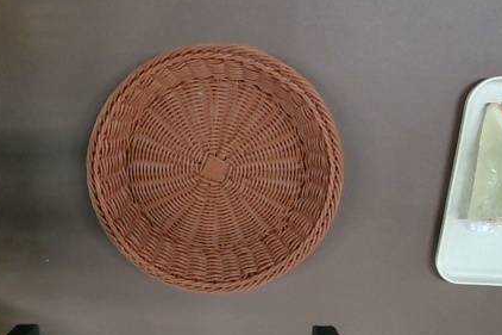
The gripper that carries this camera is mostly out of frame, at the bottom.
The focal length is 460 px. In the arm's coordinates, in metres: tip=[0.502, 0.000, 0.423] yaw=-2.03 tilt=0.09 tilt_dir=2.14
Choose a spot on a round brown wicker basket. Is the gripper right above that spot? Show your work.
Round brown wicker basket: pixel (214, 166)
Where the gripper would land: (217, 146)
Offset right in the image ≈ -0.004 m
Offset up in the image ≈ -0.025 m
Image right, in the arm's axes = (cos(yaw), sin(yaw)) = (cos(-2.03), sin(-2.03)) = (-0.443, -0.896)
Image up, in the arm's axes = (-sin(yaw), cos(yaw)) = (0.896, -0.443)
Move = offset right × image right + offset up × image up = -0.004 × (-0.443, -0.896) + (-0.025) × (0.896, -0.443) = (-0.021, 0.015) m
Goal = tip + move = (0.502, 0.000) + (-0.021, 0.015) = (0.481, 0.015) m
Length of the move = √((-0.021)² + 0.015²) = 0.026 m
Lined up (within 0.02 m)? 0.026 ≥ 0.02, so no
